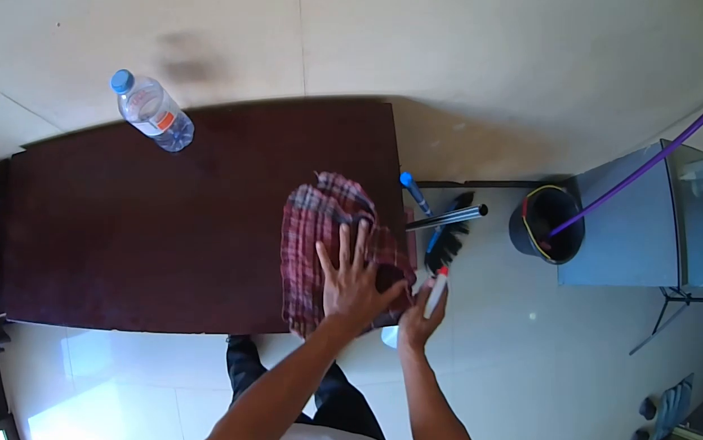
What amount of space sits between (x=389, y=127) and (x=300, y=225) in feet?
0.78

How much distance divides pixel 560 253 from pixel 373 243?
3.670 feet

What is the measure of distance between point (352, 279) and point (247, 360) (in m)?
0.74

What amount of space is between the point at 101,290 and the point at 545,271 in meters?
1.58

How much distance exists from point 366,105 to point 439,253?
88.1 centimetres

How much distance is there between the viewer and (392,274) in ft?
1.89

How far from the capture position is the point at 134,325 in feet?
1.69

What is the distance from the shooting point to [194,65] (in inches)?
18.28

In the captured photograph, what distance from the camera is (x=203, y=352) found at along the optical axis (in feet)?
6.55

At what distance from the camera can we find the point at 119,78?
34.2cm

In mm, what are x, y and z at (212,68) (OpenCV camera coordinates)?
(-215, -243, 481)

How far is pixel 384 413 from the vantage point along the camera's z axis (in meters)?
0.75

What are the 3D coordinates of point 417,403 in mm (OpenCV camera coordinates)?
(102, 264, 450)

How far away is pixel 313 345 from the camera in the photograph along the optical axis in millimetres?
441

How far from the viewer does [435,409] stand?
0.43 meters

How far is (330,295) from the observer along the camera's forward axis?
21.44 inches

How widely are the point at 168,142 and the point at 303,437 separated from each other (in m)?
0.56

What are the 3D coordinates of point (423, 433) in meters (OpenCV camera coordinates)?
(0.109, 0.300, 0.419)
